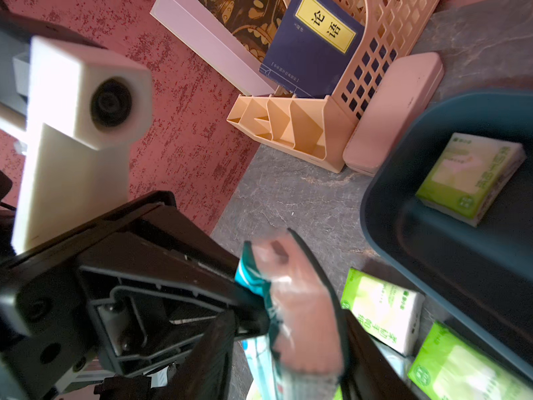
(1) What left-right and up-down translation of the end effector aligns it with the slim pink case at pixel (394, 111), leaving depth alone?
Solution: About 15 centimetres to the right and 5 centimetres up.
(2) How deep is the slim pink case at pixel (394, 111) relative to the fingertips, in the gripper's pointing direction?
Solution: About 25 centimetres, forward only.
